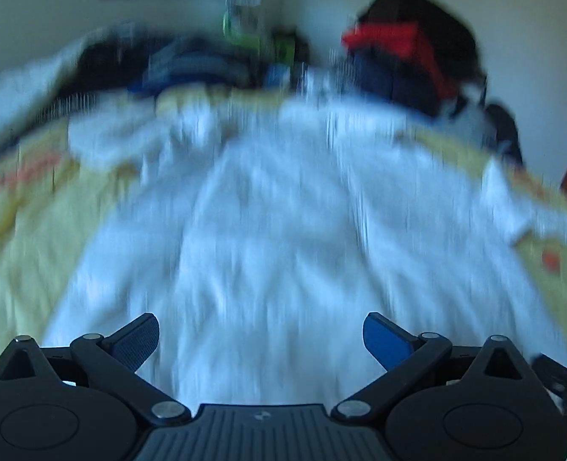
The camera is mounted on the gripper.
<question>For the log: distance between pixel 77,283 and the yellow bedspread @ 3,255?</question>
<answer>5.0 in</answer>
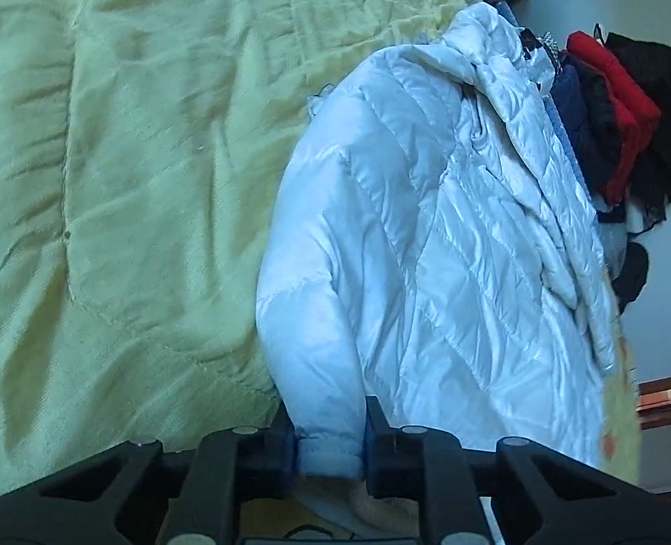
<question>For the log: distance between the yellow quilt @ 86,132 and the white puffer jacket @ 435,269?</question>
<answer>6.9 in</answer>
